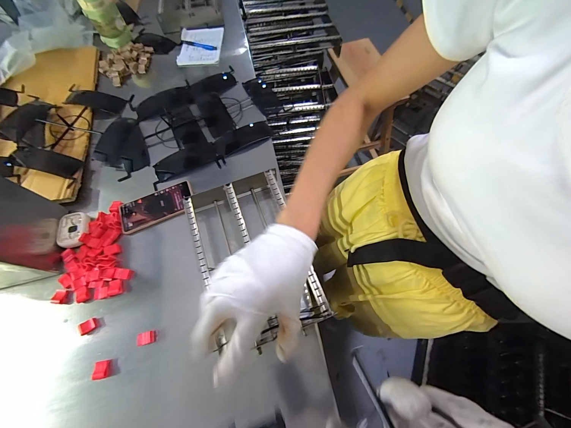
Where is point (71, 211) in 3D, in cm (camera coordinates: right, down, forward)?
(-49.8, -0.7, 56.9)

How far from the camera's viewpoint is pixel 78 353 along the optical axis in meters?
0.443

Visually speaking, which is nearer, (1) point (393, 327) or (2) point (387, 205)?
(2) point (387, 205)

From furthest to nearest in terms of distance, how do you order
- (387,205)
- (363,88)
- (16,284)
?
(16,284) → (387,205) → (363,88)

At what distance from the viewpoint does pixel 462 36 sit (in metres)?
0.206

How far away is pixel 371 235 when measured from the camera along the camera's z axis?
392mm

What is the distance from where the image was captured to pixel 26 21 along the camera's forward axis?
73.6 cm

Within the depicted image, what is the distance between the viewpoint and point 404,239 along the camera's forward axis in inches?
12.99

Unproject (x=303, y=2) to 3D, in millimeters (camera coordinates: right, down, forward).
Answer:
(68, -813, 934)

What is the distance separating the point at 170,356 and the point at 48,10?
3.601 feet

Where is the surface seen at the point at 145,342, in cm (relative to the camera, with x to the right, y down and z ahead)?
(-25.3, 23.3, 44.1)

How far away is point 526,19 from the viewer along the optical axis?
0.504 feet

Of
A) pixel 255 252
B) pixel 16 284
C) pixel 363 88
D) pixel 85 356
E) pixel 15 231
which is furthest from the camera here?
pixel 15 231

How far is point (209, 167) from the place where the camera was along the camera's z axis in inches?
23.39

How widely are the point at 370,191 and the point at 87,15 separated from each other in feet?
3.191

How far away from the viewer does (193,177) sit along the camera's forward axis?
1.926 feet

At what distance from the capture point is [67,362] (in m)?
0.438

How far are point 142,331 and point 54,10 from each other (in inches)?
40.85

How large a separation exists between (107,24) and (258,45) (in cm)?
46.0

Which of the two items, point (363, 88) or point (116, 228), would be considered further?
point (116, 228)

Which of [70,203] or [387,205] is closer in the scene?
[387,205]

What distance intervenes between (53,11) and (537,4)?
3.965ft

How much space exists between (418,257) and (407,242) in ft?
0.074
